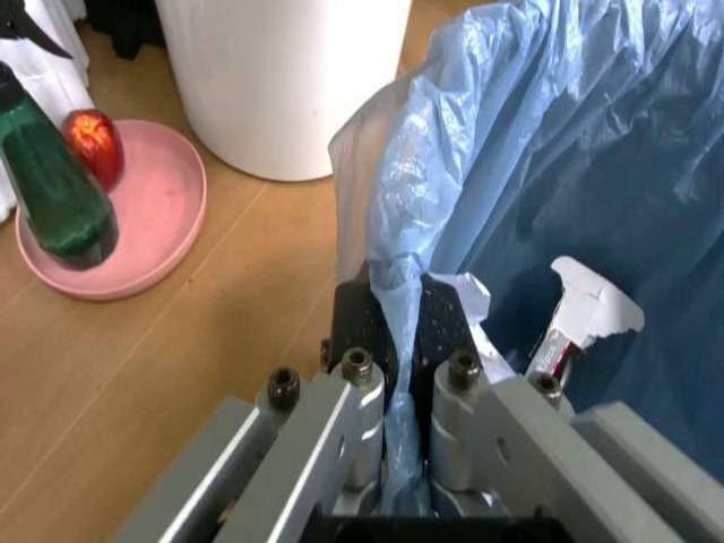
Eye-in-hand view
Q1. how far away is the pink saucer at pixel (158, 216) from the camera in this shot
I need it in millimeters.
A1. 461 millimeters

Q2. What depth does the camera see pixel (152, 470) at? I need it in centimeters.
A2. 36.2 centimeters

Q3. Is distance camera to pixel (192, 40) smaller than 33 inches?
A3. Yep

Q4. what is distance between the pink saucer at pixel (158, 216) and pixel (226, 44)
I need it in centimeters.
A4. 18.4 centimeters

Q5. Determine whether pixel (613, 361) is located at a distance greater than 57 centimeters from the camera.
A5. Nope

